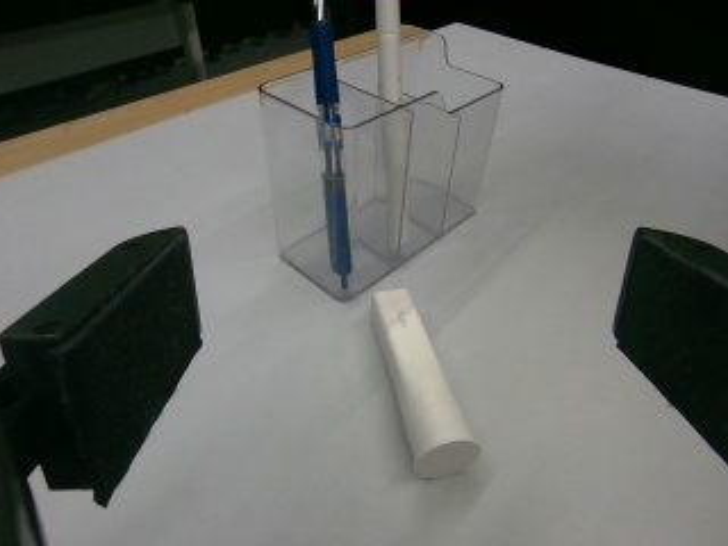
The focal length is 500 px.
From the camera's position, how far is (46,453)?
65mm

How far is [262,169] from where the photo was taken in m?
0.371

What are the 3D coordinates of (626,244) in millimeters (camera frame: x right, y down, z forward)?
(167, -18, 310)

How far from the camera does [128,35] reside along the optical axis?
163.0cm

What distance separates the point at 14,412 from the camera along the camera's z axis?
0.191 feet

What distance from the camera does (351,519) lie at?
185mm

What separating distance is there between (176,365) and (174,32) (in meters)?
1.974

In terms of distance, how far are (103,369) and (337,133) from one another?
15.3 cm

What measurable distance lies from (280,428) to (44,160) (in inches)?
13.34

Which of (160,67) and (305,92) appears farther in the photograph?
(160,67)

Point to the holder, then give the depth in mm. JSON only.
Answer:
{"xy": [381, 171], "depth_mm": 229}

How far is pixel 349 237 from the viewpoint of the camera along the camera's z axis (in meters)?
0.242

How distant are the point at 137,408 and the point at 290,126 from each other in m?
0.170

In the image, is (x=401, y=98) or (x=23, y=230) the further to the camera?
(x=23, y=230)

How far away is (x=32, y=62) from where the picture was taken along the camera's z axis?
1472 mm

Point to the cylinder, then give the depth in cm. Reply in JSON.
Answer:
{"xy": [426, 394], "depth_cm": 19.9}

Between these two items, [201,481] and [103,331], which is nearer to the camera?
[103,331]

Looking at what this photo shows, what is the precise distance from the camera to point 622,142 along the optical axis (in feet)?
1.349

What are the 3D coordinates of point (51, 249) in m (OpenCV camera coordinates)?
(-0.189, -0.014, 0.300)
